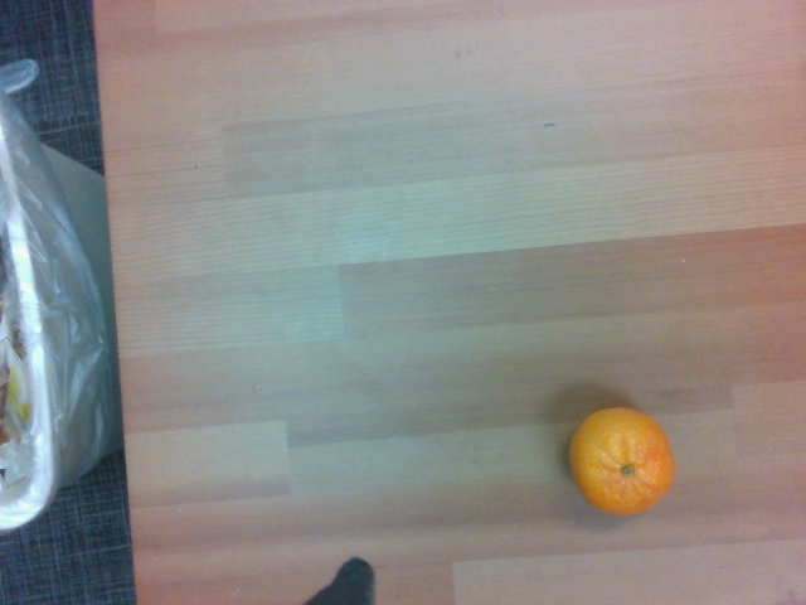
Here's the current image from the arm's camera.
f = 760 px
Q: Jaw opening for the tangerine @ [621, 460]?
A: 2.0 inches
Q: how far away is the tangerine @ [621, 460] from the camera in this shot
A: 14.8 inches
